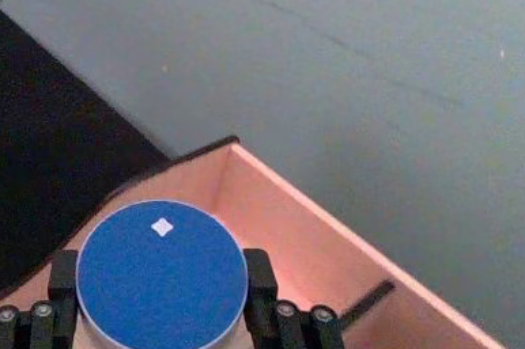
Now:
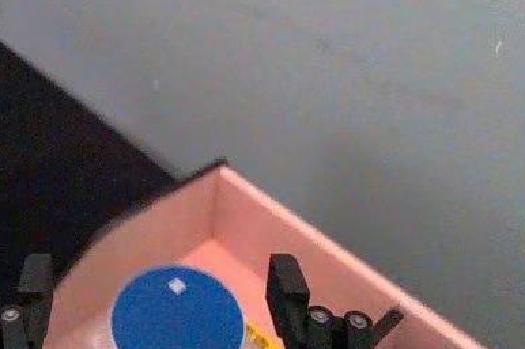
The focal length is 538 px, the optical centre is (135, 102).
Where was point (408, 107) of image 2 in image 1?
[407, 103]
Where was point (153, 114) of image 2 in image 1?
[157, 95]
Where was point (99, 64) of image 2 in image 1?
[108, 43]
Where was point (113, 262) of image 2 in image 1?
hidden
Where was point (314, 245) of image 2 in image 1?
[315, 218]
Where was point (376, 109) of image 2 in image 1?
[376, 103]
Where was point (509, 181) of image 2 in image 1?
[492, 176]
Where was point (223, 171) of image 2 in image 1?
[234, 148]
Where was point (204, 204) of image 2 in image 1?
[213, 176]
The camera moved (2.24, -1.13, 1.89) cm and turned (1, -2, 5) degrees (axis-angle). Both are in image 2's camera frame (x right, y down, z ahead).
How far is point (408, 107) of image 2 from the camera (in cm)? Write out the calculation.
In image 1: (407, 103)
Lens distortion: small
Without the rotation = (407, 103) rotated by (-1, 2, -5) degrees = (430, 88)
Parallax in x = 430 − 408 = 22 px
Pixels from centre = 430 − 135 = 295 px
Depth = (focal length × move right − pixels from centre × move ahead) ÷ parallax = (538 × 2.24 − 295 × 1.89) ÷ 22 = (1205.12 − 557.55) ÷ 22 = 647.57 ÷ 22 = 29.4 cm
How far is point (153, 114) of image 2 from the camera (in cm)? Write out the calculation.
In image 1: (157, 95)
Lens distortion: small
Without the rotation = (157, 95) rotated by (-1, 2, -5) degrees = (176, 102)
Parallax in x = 176 − 153 = 23 px
Pixels from centre = 176 − 135 = 41 px
Depth = (focal length × move right − pixels from centre × move ahead) ÷ parallax = (538 × 2.24 − 41 × 1.89) ÷ 23 = (1205.12 − 77.49) ÷ 23 = 1127.63 ÷ 23 = 49.0 cm
